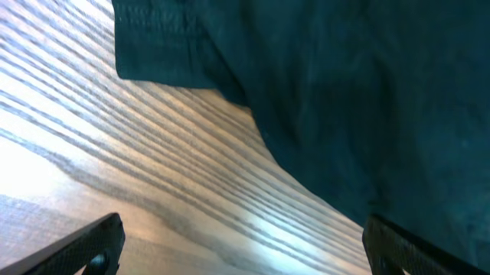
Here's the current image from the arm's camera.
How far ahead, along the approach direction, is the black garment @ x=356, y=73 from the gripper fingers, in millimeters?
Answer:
124 mm.
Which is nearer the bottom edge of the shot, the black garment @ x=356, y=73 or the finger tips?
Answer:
The finger tips.
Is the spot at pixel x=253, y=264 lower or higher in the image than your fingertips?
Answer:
Lower.
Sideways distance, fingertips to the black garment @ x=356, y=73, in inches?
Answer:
3.4 in right.
